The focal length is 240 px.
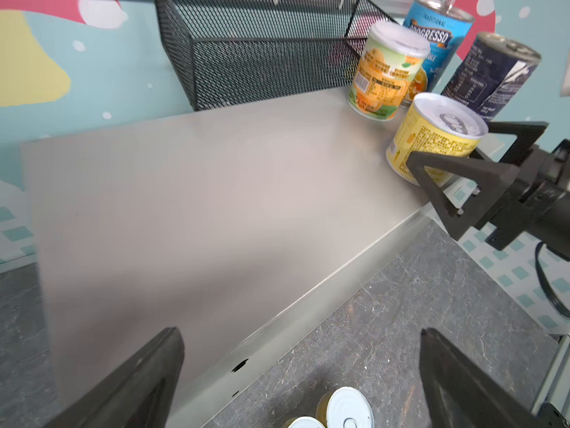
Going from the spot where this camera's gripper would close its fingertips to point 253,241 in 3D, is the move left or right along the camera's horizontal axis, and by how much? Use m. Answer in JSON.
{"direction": "left", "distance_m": 0.027}

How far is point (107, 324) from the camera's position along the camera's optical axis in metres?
0.132

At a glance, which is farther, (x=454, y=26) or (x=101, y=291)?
(x=454, y=26)

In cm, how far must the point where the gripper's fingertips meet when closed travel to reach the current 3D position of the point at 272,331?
8.2

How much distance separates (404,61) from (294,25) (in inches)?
10.33

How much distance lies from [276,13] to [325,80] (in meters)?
0.169

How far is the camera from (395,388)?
44.9 centimetres

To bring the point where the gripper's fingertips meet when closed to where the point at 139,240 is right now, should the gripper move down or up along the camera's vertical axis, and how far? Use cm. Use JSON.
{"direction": "up", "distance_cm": 3.2}

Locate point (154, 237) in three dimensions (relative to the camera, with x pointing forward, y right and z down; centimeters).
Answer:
(16.4, -8.6, 1.4)

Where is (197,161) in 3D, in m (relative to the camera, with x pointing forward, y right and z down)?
(0.213, -0.076, -0.043)

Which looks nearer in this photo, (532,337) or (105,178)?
(105,178)

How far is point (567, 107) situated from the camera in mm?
455

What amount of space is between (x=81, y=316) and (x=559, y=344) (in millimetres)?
928

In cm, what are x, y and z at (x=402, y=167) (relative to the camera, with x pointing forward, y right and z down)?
(24.4, 12.5, -4.6)

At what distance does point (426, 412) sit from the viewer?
0.433 m

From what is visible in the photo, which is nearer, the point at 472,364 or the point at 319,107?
the point at 472,364

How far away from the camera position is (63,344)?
0.124 meters

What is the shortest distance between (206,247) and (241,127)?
13.7cm

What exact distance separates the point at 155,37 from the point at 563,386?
101.4 cm

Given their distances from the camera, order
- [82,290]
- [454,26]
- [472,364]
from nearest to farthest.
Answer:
1. [472,364]
2. [82,290]
3. [454,26]

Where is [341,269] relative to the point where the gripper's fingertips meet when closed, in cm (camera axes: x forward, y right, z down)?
(8.1, 3.8, -0.9)

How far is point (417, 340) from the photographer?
1.660 ft

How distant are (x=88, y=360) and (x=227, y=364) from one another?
68mm

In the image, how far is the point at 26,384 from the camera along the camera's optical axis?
1.257 feet

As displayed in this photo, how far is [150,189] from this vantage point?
186mm

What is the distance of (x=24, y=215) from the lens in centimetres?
45.2

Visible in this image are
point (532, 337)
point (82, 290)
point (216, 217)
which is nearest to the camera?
point (82, 290)
